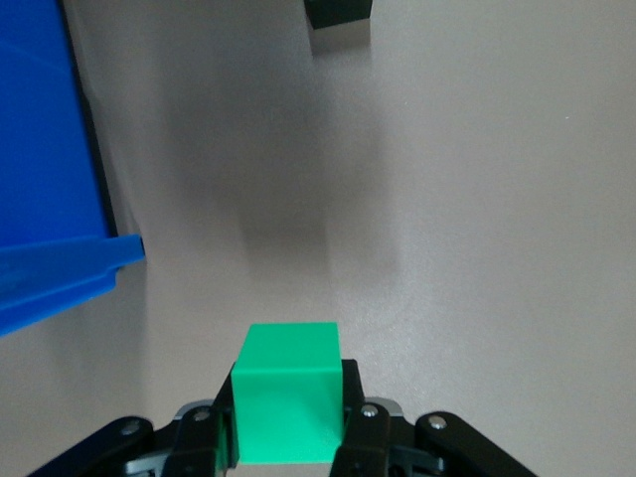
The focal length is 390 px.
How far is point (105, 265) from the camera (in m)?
0.21
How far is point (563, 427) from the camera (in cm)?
24.5
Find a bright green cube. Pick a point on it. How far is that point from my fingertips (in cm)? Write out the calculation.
Where the fingertips would meet: at (295, 380), depth ≈ 16.4 cm
Bright green cube: at (288, 368), depth ≈ 12.0 cm
Forward = object depth - fingertip depth = 12.0 - 16.4 = -4.4 cm
Right of the fingertips ≈ 0.1 cm
Down from the fingertips ≈ -2.0 cm
Distance = √(forward² + right² + down²) = √((-4.4)² + 0.1² + (-2.0)²) = 4.8 cm
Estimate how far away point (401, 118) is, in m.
0.23
